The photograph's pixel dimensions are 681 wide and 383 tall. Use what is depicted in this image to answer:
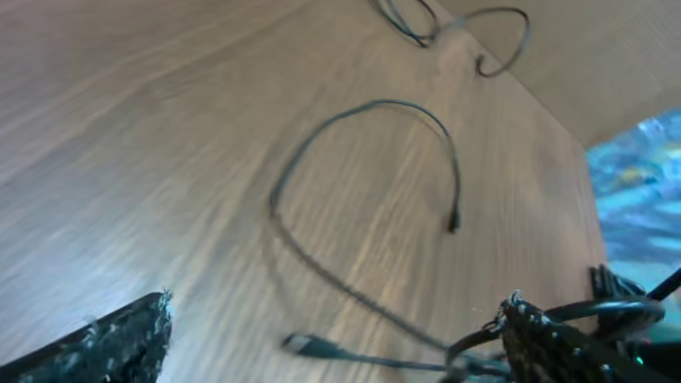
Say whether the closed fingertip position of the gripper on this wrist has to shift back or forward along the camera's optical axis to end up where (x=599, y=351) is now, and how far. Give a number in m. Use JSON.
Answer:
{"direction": "back", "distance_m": 0.030}

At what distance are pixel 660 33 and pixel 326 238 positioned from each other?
0.77 metres

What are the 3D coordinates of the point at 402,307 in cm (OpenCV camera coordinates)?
(5.3, 10.1, 30.1)

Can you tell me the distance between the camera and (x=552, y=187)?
1.973 ft

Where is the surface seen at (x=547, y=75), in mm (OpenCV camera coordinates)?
(449, -256, 749)

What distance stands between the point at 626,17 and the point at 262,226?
0.78 metres

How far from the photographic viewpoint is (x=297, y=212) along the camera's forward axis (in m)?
0.29

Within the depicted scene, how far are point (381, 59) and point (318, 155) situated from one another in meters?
0.23

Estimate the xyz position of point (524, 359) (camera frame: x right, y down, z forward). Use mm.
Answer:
(46, 42, 86)

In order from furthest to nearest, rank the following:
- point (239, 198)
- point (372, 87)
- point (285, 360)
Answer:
point (372, 87) > point (239, 198) > point (285, 360)

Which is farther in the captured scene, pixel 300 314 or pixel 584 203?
pixel 584 203

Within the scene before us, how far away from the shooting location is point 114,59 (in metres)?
0.26

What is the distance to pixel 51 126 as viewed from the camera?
0.22 m

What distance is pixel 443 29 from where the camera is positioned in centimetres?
66.6

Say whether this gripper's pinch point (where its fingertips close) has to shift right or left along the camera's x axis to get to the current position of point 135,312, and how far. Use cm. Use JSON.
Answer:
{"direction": "left", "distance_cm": 4.7}

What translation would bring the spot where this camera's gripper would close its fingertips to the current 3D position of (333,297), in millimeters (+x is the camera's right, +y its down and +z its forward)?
(-5, 49, 175)

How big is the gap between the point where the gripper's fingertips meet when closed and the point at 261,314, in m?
0.16

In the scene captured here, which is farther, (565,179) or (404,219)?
(565,179)

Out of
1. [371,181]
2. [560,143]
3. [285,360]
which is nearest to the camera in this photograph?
[285,360]

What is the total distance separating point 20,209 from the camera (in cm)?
19.0

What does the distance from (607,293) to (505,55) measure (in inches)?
20.33

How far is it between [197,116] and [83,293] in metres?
0.15

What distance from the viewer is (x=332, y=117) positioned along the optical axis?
0.37 meters

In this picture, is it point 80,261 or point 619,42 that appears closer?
point 80,261

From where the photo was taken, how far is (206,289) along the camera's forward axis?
223mm

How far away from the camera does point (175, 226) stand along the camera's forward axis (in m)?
0.23
